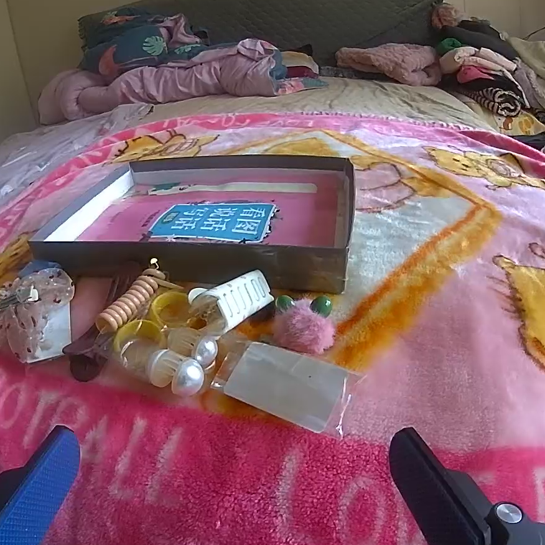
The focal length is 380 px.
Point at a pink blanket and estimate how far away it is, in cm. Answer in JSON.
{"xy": [503, 316], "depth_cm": 24.0}
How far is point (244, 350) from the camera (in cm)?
25.7
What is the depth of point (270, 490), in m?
0.187
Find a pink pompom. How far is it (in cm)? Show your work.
Location: (302, 330)
Edge pixels: (273, 326), (334, 326)
Span in the image = 334 - 273 = 61 px
True span ~ 3.9 cm
Depth = focal length * true span / span in the image = 380 * 3.9 / 61 = 24.3 cm
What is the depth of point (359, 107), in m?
0.914
